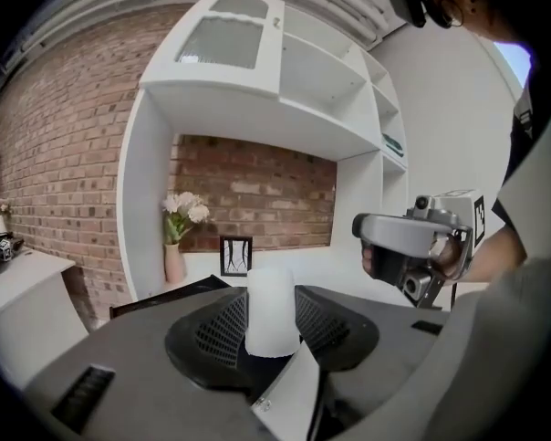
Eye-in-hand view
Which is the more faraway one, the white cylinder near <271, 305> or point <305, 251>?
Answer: point <305, 251>
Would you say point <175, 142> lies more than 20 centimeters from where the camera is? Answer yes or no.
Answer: yes
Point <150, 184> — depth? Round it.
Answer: 27 centimeters
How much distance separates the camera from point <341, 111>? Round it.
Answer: 50 centimeters
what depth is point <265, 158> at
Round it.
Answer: 56 centimeters
